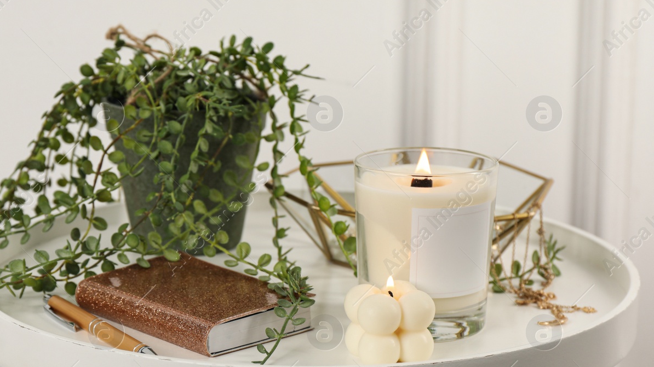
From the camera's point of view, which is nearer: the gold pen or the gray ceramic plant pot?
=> the gold pen
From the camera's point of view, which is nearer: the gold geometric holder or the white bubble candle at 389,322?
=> the white bubble candle
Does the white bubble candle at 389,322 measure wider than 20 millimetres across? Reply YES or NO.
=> YES
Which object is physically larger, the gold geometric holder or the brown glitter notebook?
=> the gold geometric holder
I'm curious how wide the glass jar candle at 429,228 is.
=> 91 millimetres
